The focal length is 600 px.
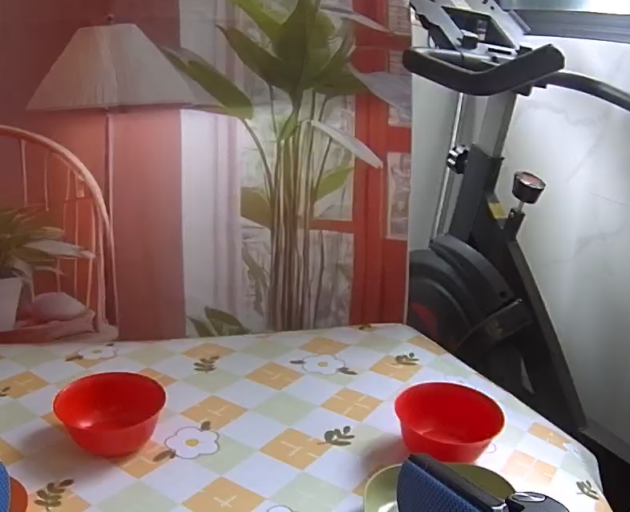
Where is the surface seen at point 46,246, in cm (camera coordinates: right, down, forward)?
(-41.4, -2.0, 87.0)

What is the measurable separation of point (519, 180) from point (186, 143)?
536mm

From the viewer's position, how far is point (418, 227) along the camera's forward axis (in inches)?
48.34

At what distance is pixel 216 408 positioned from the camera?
2.239ft

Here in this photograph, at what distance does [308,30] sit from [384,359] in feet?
1.705

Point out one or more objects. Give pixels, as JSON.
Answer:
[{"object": "exercise bike", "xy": [510, 208]}]

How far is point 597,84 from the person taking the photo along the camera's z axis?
1008mm

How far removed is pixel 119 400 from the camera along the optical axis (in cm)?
63.4

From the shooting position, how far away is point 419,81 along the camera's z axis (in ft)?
4.533

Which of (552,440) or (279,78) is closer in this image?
(552,440)

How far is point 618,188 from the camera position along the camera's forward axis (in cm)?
108.5

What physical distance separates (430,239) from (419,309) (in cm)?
14.4

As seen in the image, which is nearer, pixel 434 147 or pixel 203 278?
pixel 203 278

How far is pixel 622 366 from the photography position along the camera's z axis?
3.563 feet

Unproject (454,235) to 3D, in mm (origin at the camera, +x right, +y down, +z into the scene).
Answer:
(267, -41, 1133)

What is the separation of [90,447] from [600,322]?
3.313 feet

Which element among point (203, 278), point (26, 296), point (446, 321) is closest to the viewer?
point (26, 296)

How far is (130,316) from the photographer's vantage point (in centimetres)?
96.3
